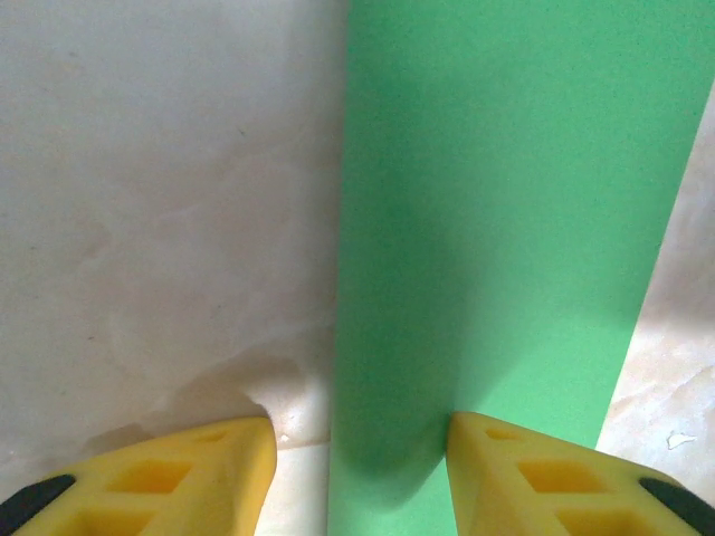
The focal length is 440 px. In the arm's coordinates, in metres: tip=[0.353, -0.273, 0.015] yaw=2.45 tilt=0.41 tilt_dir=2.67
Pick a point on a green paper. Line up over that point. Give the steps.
Green paper: pixel (391, 447)
Spot straight below the gripper: (351, 428)
Error right in the picture ≈ 0.009 m
Error up in the picture ≈ -0.008 m
Picture right, in the arm's axes = (cos(yaw), sin(yaw)) = (cos(2.45), sin(2.45)) = (-0.770, 0.638)
Picture up, in the arm's axes = (-sin(yaw), cos(yaw)) = (-0.638, -0.770)
Move = error right * picture right + error up * picture up = 0.009 * (-0.770, 0.638) + (-0.008) * (-0.638, -0.770) = (-0.002, 0.012) m
New position = tip + move = (0.353, -0.273) + (-0.002, 0.012) = (0.351, -0.261) m
Distance to move = sqrt((-0.002)^2 + 0.012^2) = 0.012 m
Lined up before moving (within 0.02 m)? 0.012 < 0.02, so yes
